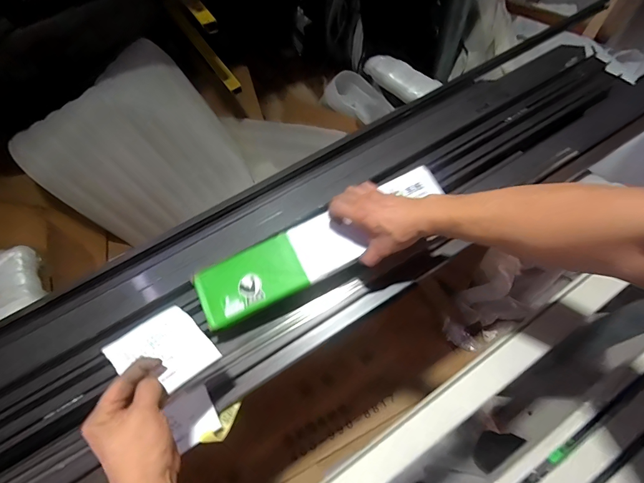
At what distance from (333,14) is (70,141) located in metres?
1.322

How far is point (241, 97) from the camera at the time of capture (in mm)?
1393

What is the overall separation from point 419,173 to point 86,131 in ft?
3.564

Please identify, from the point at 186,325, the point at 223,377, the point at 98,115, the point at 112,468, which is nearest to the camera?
the point at 112,468

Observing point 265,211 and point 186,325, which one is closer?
point 186,325

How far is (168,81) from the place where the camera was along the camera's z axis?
119.2cm

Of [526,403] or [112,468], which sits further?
[526,403]

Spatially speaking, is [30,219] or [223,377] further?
[30,219]

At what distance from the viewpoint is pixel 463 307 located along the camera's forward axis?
1.379 metres

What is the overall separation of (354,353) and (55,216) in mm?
1147

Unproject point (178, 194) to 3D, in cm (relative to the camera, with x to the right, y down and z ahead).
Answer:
(-54.1, -17.8, 131.4)

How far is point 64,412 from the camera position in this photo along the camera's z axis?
542mm

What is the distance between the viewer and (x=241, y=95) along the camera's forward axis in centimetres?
139.6

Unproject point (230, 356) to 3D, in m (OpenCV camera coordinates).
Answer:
(-0.147, 0.184, 0.558)

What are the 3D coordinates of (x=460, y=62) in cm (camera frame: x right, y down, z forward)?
(60.2, -77.8, 150.8)

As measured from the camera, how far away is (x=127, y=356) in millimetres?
420

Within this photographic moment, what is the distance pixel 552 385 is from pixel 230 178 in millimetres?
1358

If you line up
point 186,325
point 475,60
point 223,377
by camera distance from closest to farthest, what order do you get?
point 186,325 → point 223,377 → point 475,60

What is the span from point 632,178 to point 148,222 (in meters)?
1.698

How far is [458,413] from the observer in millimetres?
501

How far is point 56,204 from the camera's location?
127.1 centimetres

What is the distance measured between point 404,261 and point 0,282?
787mm

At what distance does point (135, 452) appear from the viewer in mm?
335
